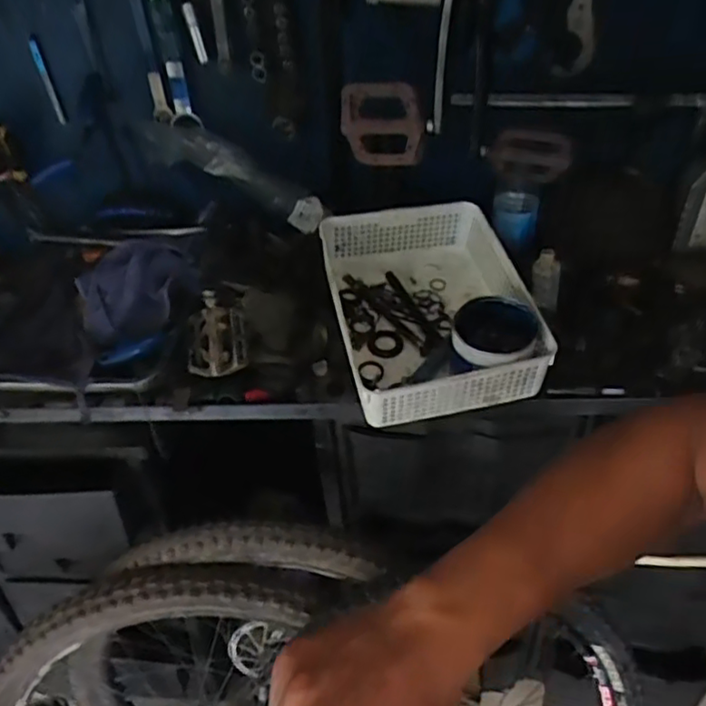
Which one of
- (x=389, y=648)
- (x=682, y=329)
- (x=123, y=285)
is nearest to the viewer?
(x=389, y=648)

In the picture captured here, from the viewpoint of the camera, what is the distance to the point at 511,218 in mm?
1087

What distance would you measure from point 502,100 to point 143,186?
0.599 meters

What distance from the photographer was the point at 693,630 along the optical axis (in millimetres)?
1145

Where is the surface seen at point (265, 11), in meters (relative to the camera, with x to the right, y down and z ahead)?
(-0.130, -0.506, 0.954)

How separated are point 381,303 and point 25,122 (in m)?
0.682

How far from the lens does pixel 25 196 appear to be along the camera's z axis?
111.8 cm

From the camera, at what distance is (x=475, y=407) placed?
0.814 m

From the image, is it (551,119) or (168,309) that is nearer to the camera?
(168,309)

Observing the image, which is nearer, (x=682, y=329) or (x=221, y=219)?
(x=682, y=329)

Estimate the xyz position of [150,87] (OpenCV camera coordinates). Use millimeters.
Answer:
(-321, -420, 1019)

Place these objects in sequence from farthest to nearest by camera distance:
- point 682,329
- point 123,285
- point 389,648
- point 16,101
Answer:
point 16,101 > point 123,285 > point 682,329 > point 389,648

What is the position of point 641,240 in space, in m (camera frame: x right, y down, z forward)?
(0.492, -0.193, 1.100)

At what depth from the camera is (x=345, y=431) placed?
911 millimetres

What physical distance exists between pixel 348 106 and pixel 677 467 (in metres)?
0.566

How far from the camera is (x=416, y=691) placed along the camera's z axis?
0.334 metres

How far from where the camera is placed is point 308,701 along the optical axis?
1.059 feet

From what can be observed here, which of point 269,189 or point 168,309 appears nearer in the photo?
point 168,309

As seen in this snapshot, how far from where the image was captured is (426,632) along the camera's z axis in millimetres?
352

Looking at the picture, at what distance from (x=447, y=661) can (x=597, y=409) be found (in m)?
0.557

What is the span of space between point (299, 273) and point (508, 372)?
1.357ft

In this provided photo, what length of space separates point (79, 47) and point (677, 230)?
3.315 ft

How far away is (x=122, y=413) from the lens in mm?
868
